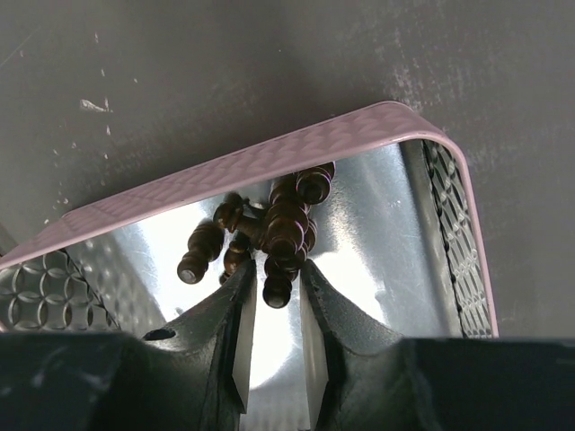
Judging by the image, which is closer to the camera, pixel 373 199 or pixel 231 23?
pixel 231 23

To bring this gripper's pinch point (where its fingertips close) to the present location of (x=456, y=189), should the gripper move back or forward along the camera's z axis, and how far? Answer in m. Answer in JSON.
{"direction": "back", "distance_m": 0.039}

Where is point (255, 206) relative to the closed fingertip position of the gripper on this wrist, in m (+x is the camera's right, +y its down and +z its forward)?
(-0.010, -0.025, 0.003)

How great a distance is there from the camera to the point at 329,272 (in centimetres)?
16.4

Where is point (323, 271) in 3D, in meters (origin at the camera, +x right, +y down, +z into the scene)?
(0.017, 0.025, 0.164)

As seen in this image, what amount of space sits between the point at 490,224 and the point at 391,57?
8.1 cm

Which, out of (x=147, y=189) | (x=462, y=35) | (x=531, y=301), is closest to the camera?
(x=462, y=35)

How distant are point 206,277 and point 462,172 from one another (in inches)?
4.90

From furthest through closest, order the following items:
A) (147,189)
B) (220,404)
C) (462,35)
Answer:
(147,189) > (462,35) > (220,404)

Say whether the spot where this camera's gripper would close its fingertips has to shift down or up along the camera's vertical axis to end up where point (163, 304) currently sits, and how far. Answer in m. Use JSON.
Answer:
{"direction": "down", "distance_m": 0.025}

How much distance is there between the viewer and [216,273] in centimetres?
17.1

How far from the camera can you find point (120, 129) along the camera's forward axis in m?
0.146

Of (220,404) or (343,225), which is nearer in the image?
(220,404)

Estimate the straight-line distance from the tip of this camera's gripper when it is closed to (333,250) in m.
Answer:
0.027

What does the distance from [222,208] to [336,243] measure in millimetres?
52

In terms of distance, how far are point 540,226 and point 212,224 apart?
142 mm

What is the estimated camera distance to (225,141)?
0.472 feet

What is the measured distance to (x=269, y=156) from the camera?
0.376ft

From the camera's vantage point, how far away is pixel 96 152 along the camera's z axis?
0.495 ft

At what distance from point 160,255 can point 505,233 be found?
157mm

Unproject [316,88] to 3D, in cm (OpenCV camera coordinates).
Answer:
(1.1, -4.9, 13.2)

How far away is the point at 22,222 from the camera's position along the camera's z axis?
0.558 ft

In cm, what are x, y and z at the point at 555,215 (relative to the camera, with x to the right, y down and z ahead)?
(11.2, -0.1, 14.5)

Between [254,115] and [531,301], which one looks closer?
[254,115]

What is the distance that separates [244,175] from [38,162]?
0.369 ft

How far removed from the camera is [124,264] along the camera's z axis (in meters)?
0.173

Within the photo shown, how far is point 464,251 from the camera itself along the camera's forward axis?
0.406ft
